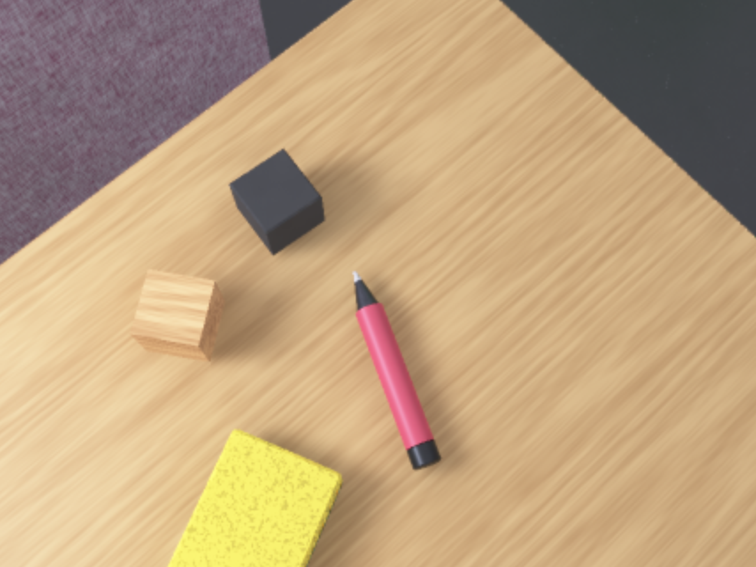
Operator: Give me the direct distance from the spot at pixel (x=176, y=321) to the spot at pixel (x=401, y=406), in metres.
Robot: 0.143
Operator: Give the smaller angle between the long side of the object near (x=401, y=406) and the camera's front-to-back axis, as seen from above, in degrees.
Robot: 21
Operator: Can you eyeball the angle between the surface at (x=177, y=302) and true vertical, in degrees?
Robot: 90
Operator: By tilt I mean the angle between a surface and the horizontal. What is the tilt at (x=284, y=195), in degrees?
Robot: 0
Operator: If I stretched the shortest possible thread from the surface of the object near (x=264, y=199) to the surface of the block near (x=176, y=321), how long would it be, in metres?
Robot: 0.042
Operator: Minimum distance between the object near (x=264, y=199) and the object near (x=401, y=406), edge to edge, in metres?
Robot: 0.043
